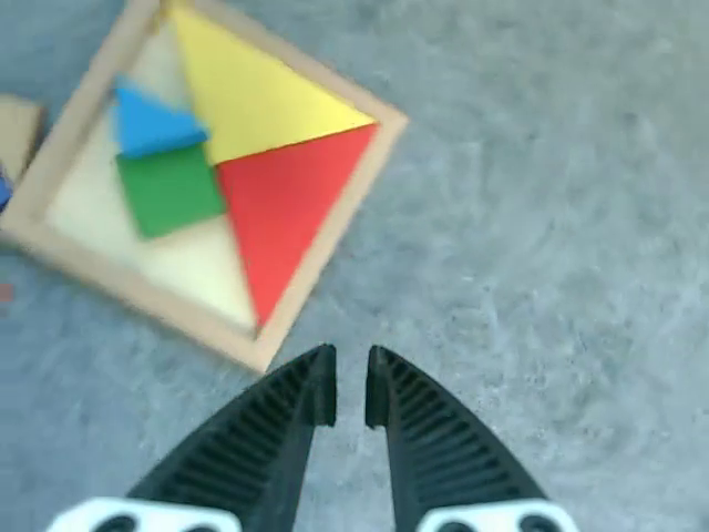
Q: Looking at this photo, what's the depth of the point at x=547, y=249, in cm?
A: 22.0 cm
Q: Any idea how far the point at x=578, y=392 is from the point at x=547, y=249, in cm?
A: 6.4 cm
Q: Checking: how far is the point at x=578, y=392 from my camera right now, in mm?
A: 219 mm
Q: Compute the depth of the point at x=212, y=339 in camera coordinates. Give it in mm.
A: 201 mm
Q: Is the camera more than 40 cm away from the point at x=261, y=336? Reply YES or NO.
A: NO
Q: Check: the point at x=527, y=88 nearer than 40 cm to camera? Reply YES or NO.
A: YES
